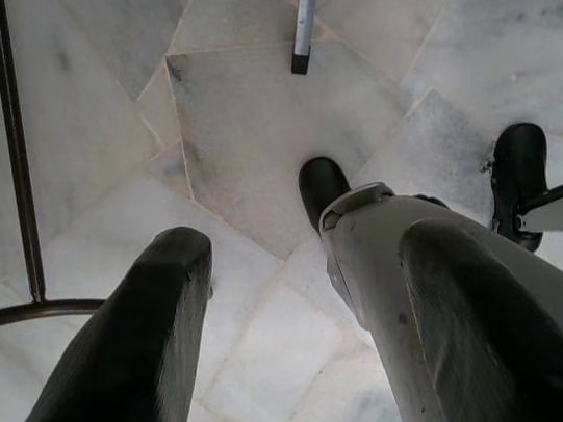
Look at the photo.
In this photo, does pixel (352, 137) lie less than 30 cm from the point the shot was taken from? (yes/no)

no

Find the distance between pixel (273, 167) and the camera.

~63.0 cm

how far is it pixel (99, 228) to pixel (505, 17)

~66.3 cm

Estimate depth: pixel (99, 228).

~64.8 cm

